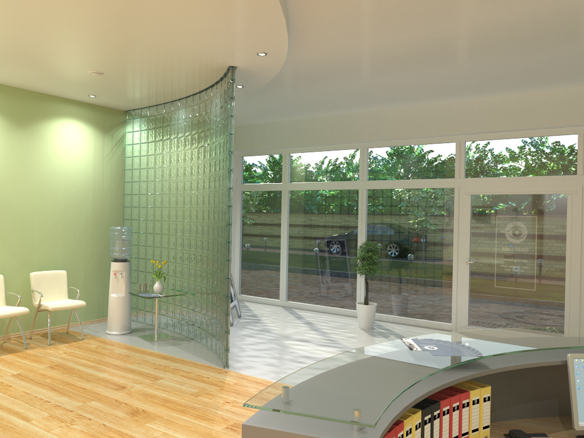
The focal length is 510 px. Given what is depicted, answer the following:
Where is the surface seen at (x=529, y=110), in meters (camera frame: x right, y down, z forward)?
(3.31, -1.52, 7.06)

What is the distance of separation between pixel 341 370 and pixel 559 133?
6.41m

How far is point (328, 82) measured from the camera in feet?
22.2

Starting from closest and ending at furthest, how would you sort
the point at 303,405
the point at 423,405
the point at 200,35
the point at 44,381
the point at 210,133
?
the point at 303,405 → the point at 423,405 → the point at 200,35 → the point at 44,381 → the point at 210,133

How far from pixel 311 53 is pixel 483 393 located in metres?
4.32

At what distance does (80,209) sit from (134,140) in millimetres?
1379

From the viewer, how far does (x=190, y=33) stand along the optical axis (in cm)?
463

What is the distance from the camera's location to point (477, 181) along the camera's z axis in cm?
755

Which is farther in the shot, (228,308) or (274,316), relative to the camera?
(274,316)

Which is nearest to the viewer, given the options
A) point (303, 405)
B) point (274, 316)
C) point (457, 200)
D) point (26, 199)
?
point (303, 405)

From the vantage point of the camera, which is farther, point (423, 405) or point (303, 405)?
point (423, 405)

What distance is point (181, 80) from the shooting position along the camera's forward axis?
6.24 meters

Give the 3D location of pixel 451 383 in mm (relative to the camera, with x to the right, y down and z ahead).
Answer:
(613, 633, 1945)

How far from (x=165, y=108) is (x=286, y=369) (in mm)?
4241

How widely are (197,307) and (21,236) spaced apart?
8.43 feet

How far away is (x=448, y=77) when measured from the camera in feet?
20.9

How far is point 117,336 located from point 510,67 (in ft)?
20.0

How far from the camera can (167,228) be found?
7440mm

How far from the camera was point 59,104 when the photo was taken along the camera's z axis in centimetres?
725

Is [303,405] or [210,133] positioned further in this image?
[210,133]

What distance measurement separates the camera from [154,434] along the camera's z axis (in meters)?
3.89

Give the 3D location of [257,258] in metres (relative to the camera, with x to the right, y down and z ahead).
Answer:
(-0.68, 0.77, 9.99)

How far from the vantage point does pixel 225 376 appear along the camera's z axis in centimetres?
533
